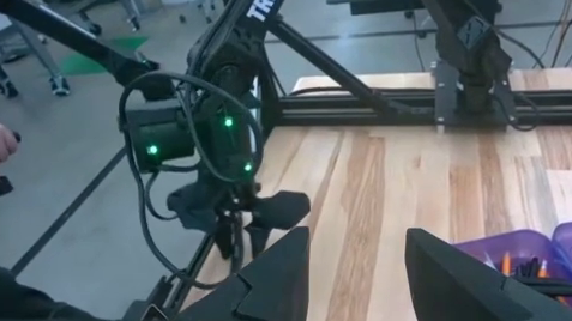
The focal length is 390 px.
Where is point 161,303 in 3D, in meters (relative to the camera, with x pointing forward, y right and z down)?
(0.477, -0.149, 0.173)

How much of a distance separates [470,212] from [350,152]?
22.1 centimetres

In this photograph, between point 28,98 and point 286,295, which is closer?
point 286,295

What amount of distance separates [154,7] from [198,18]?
0.886 metres

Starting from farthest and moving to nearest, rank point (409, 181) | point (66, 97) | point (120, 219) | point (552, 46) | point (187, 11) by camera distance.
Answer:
point (187, 11) > point (66, 97) > point (552, 46) > point (120, 219) > point (409, 181)

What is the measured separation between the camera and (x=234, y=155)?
1.371ft

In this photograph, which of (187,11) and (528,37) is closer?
(528,37)

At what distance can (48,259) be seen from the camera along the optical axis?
189.6 cm

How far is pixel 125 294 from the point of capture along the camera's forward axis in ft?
5.311

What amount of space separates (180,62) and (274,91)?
273.6 cm

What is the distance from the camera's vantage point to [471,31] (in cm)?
52.8

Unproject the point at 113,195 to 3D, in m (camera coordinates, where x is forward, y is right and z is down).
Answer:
(2.163, -0.918, 0.192)

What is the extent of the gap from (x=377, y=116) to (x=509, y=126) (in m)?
0.217

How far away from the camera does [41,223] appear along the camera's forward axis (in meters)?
2.122

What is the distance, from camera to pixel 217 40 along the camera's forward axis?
0.404 metres

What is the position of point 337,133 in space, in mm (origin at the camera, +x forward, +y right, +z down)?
(699, 94, -48)

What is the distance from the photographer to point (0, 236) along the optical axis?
2.123m

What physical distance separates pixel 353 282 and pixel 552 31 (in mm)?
2905

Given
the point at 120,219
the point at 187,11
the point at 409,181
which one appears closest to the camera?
the point at 409,181

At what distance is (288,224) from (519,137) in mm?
400

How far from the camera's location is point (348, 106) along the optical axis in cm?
72.9

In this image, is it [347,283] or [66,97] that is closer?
[347,283]

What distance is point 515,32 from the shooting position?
8.649 feet
